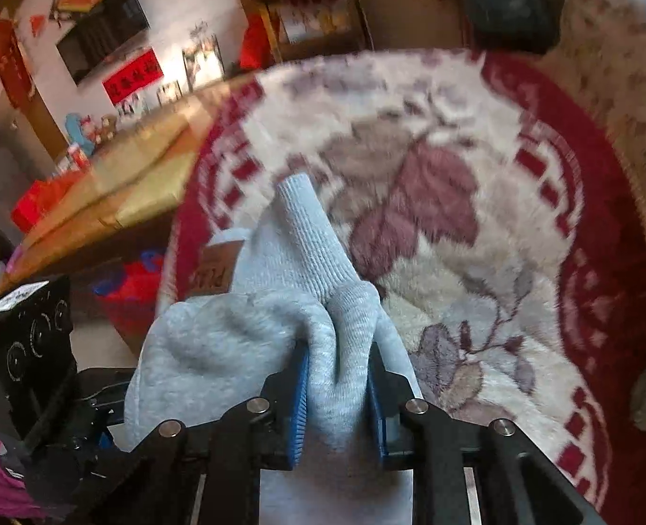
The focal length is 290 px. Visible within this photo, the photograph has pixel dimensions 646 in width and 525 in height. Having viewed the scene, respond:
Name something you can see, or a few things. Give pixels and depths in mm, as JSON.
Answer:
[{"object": "light grey fleece pants", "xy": [261, 336], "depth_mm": 124}, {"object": "red-and-cream floral plush blanket", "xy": [456, 213], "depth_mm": 215}]

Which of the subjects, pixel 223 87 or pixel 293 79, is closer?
pixel 293 79

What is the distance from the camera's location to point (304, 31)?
2.640 ft

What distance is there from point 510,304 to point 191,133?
768 mm

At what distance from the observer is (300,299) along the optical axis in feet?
0.415

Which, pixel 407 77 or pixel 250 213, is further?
pixel 407 77

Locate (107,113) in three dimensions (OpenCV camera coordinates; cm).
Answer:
(-143.8, -99.6, 134.2)

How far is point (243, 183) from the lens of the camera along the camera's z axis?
0.263 meters

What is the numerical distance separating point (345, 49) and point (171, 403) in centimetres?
112.7

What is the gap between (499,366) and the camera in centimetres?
19.4

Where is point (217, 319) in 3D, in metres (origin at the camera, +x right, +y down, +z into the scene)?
(-0.051, 0.027, 0.133)

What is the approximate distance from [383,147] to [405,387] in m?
0.211

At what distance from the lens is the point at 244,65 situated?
957 millimetres

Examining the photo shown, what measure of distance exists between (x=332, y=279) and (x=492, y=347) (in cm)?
16.7

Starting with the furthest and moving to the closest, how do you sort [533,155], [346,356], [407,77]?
1. [407,77]
2. [533,155]
3. [346,356]

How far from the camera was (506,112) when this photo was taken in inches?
9.00

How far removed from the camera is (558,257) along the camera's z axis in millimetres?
195

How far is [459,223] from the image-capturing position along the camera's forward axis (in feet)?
0.705
